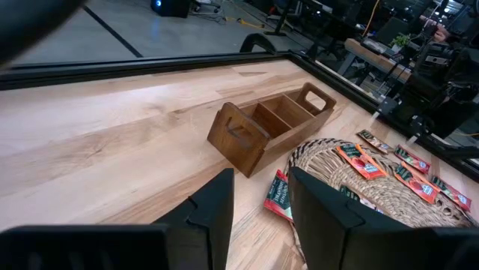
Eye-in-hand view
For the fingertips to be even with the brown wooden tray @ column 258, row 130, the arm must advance 0.158 meters.
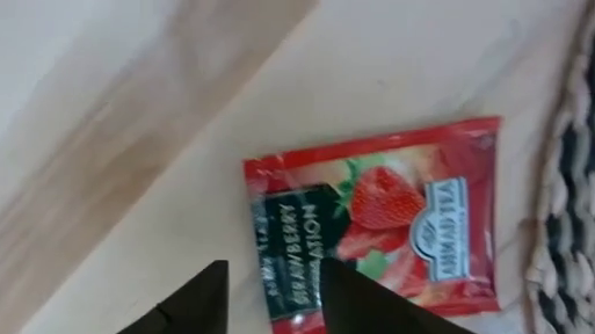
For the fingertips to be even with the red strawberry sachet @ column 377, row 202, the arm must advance 0.009 meters.
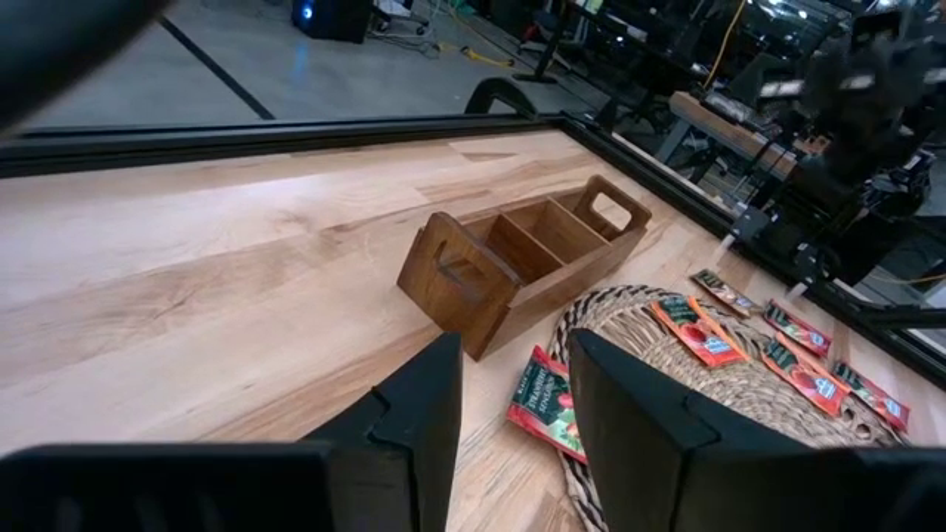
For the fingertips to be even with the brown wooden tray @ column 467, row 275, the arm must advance 0.177 meters.
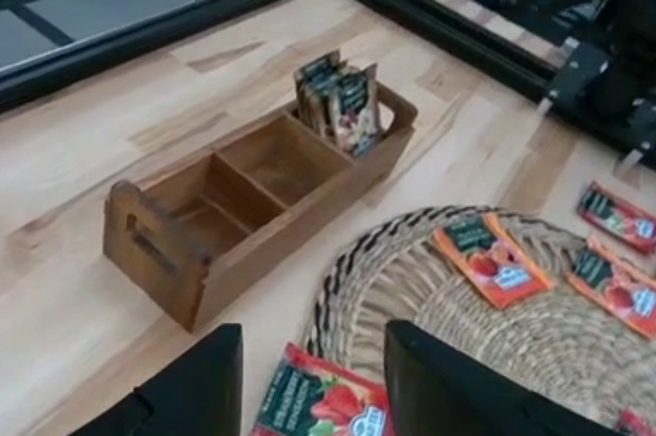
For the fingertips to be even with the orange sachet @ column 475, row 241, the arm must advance 0.302 meters.
